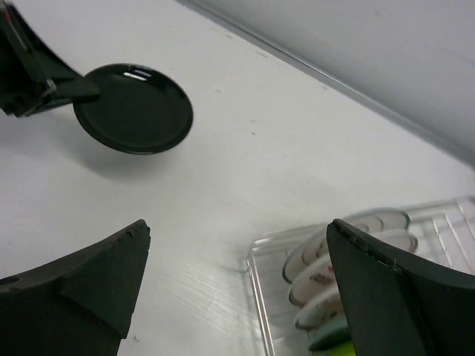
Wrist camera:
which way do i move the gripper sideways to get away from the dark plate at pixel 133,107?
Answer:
Right.
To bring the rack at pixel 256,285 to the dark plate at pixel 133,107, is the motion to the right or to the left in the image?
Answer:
Left.
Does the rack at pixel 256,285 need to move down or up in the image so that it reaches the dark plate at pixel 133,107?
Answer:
Up.
